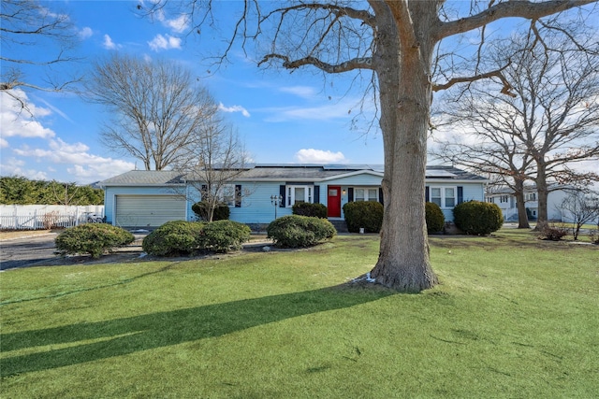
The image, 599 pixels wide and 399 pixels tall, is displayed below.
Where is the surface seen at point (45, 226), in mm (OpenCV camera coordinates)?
(-15696, 1677, 19031)

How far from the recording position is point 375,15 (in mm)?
6172

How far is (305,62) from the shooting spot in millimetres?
7855

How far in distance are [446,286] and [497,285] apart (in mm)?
1284

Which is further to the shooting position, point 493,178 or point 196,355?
point 493,178

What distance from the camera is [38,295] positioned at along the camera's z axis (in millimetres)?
5648

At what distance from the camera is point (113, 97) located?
2706 cm

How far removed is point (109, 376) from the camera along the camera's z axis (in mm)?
2873

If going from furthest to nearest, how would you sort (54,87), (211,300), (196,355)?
(54,87) > (211,300) > (196,355)

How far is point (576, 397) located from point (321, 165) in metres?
20.4

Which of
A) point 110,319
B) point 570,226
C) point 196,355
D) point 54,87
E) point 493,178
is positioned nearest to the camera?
point 196,355

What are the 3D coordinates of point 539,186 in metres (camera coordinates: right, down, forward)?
(15.67, -0.86, 20.11)

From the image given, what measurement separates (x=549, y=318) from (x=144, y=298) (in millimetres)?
6224

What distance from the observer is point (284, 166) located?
73.0ft

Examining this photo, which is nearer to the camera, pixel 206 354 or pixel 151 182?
pixel 206 354

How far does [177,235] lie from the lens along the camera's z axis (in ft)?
29.6

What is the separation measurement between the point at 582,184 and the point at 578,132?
321 cm

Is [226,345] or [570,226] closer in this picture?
[226,345]

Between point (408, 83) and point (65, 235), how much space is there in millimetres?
9727

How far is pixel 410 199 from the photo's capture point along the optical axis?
17.7 feet

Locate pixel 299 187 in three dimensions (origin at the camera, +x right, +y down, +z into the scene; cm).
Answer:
(-3, -75, 1888)

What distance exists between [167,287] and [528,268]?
8358 mm

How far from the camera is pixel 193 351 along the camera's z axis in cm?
333
